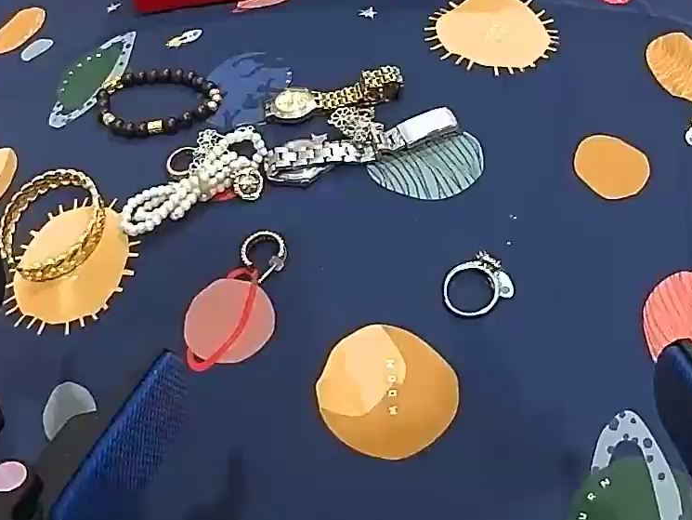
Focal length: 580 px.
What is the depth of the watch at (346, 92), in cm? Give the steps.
Physical size ~ 6.5 cm
Edge pixels: (265, 110), (402, 80)
Size in the image = sqrt((402 - 265)**2 + (110 - 80)**2) = 140 px
Depth = focal length * physical size / size in the image = 580 * 6.5 / 140 = 26.9 cm
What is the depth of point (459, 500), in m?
0.158
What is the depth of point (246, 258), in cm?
21.1
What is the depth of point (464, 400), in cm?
17.9
